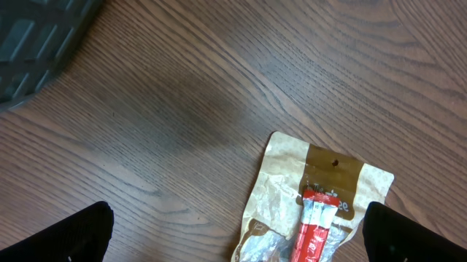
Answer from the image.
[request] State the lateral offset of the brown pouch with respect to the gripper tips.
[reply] 7.1 centimeters right.
